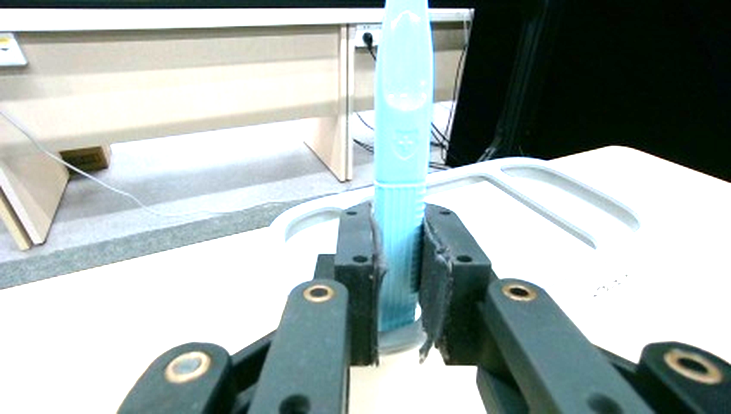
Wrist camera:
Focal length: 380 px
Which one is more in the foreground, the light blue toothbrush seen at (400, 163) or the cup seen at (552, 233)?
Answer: The light blue toothbrush.
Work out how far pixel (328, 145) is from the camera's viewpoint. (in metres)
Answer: 1.87 m.
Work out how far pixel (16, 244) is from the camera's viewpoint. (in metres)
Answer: 1.35 m.
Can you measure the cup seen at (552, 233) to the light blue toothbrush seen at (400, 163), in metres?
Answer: 0.10 m.
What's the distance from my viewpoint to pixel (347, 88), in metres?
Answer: 1.56 m.
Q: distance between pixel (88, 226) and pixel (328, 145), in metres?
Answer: 1.07 m.
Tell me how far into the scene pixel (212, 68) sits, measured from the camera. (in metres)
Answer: 1.32 m.
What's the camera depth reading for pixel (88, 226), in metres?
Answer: 1.46 m.
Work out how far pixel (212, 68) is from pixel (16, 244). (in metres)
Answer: 0.96 m.
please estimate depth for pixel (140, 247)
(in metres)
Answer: 1.37 m.
